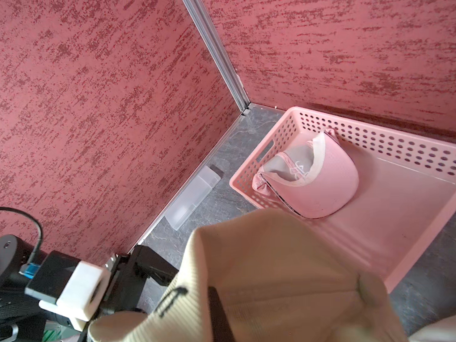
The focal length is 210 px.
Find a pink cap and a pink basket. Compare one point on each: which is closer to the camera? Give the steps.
Pink cap: pixel (319, 179), depth ≈ 46.7 cm
Pink basket: pixel (419, 154), depth ≈ 36.7 cm
Depths: 36.7 < 46.7
Answer: pink basket
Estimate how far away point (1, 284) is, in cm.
19.3
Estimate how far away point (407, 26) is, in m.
0.305
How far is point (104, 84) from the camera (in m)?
0.544
